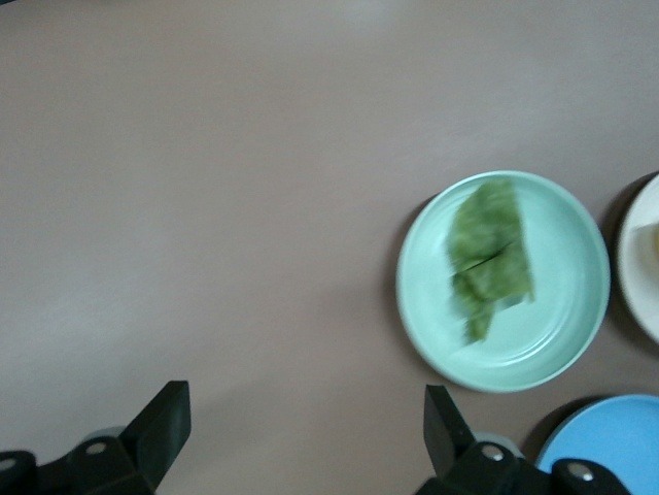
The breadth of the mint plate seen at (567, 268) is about 203 millimeters.
